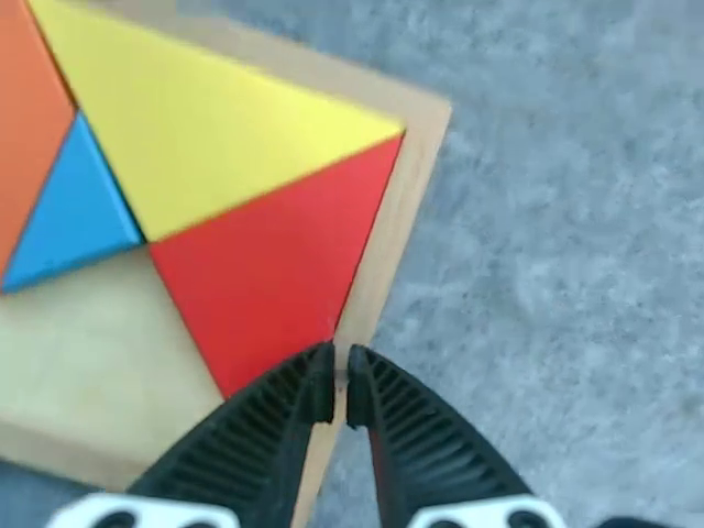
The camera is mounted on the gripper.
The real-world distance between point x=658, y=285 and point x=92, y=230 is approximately 16 centimetres.
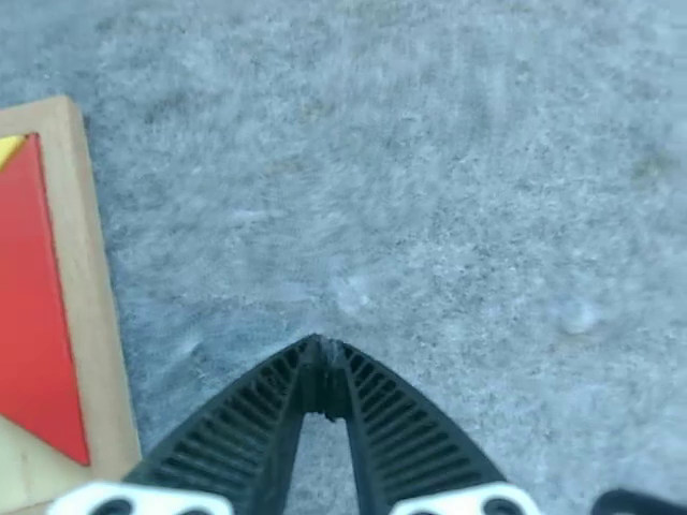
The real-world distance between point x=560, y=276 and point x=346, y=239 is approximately 7 centimetres.
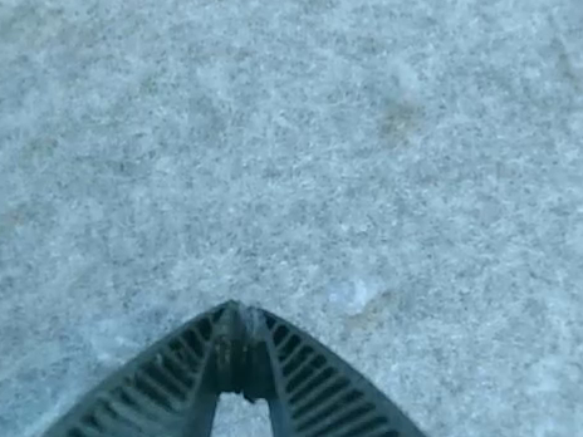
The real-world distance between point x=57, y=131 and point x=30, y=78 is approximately 2 centimetres.
